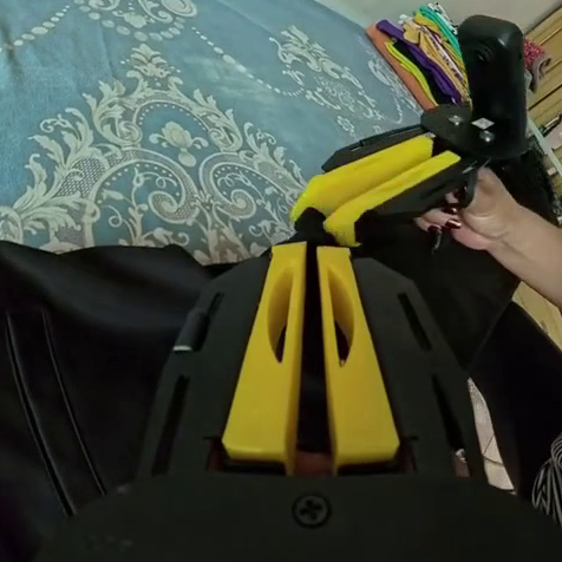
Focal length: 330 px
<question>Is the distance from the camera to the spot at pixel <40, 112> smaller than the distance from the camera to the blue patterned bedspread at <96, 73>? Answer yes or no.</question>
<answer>Yes</answer>
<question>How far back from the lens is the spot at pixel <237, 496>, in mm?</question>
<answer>52 millimetres</answer>
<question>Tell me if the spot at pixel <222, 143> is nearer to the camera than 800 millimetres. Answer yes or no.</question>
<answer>Yes</answer>
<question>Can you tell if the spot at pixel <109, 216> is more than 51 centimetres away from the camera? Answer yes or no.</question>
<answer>No</answer>
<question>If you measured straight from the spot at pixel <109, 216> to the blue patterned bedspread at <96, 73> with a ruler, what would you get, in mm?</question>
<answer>249 millimetres</answer>
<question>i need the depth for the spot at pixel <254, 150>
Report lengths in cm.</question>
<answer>50.2 centimetres</answer>
